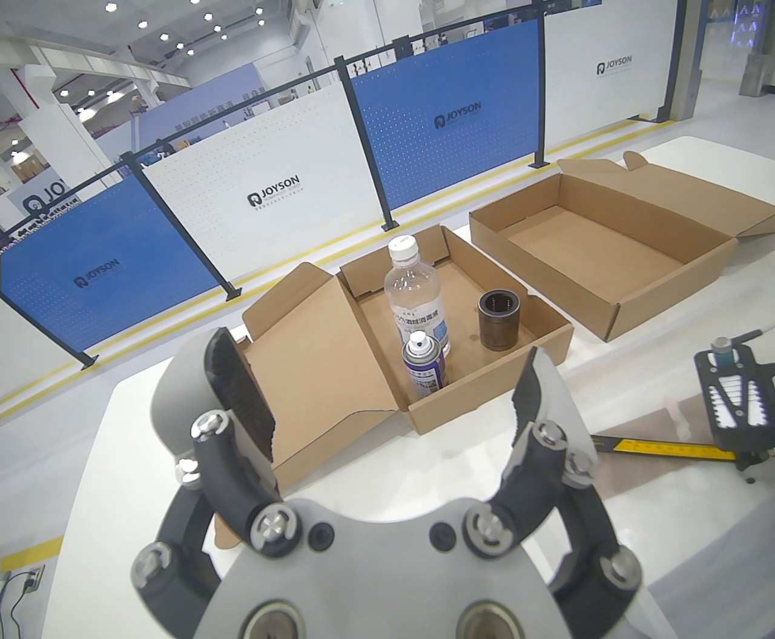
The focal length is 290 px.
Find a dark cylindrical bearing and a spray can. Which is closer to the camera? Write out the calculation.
Dark cylindrical bearing: at (497, 317), depth: about 35.1 cm
Spray can: at (424, 365), depth: about 30.6 cm
Depths: 30.6 < 35.1
Answer: spray can
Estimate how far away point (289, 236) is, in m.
2.361
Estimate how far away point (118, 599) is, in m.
0.303
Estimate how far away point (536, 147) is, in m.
2.413
